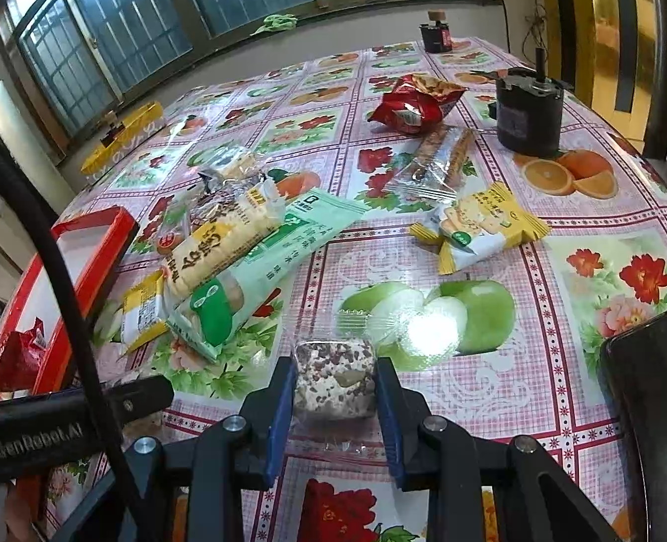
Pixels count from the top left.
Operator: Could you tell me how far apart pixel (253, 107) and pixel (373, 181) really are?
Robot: 34.3 cm
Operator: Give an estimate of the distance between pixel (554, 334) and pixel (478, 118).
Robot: 22.0 cm
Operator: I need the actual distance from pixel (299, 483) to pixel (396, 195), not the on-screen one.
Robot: 17.2 cm
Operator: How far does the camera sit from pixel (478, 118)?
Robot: 23.9 cm
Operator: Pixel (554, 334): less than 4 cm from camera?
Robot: no
